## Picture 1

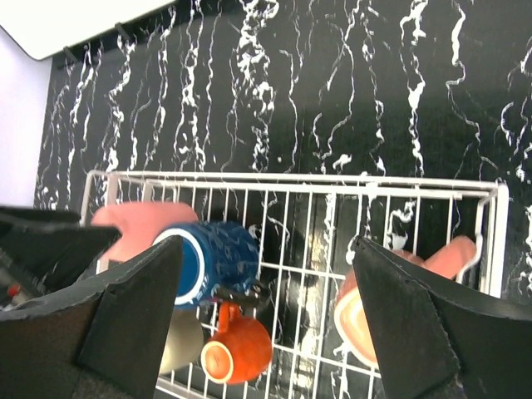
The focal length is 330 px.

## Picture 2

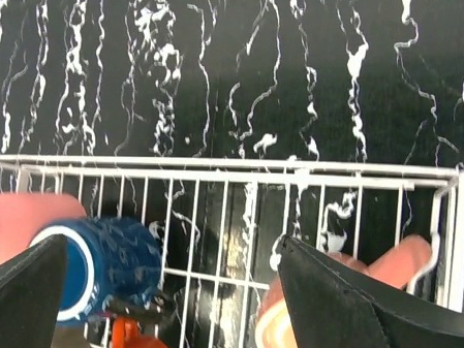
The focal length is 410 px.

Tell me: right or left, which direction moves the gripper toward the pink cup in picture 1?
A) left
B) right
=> A
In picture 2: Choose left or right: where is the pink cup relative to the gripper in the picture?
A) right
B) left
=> B
